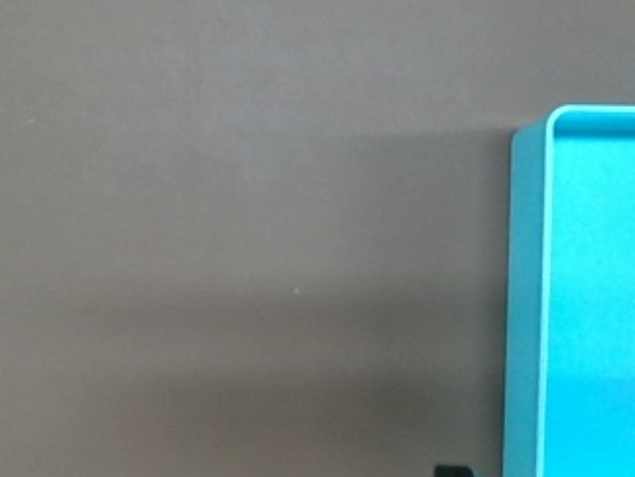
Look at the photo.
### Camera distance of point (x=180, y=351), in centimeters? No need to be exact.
Close to 59 centimeters.

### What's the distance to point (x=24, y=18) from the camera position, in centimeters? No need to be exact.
55 centimeters.

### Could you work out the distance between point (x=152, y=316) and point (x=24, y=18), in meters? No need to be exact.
About 0.25 meters, straight-line.

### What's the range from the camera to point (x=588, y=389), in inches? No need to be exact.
It's 24 inches away.

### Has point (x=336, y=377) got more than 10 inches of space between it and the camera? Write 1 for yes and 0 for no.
1

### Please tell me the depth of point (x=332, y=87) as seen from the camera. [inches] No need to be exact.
23 inches from the camera.

